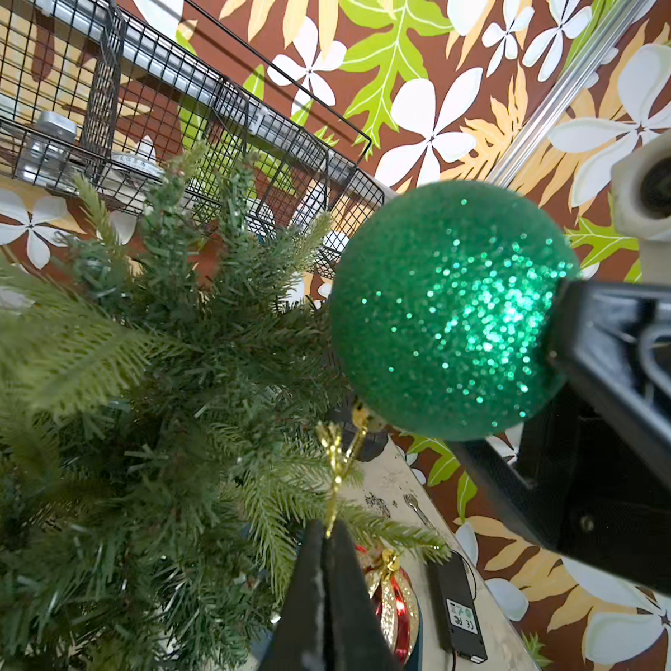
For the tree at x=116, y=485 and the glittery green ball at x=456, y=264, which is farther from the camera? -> The tree
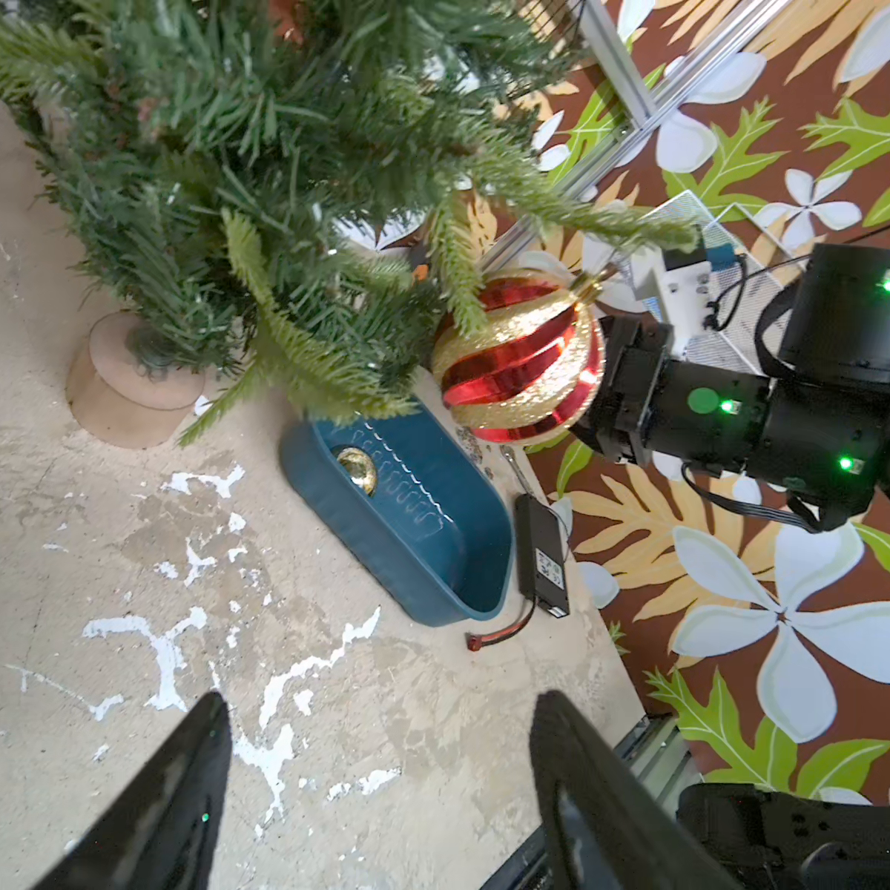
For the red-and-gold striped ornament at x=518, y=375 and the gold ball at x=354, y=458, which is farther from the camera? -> The gold ball
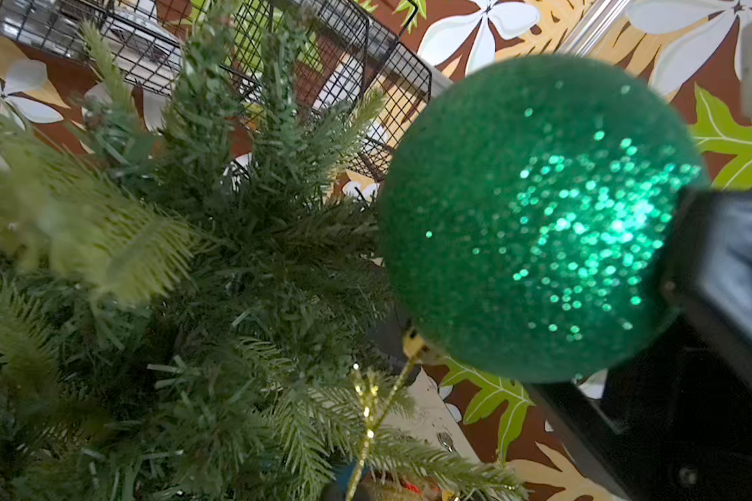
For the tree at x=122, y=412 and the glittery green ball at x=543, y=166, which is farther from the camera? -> The tree
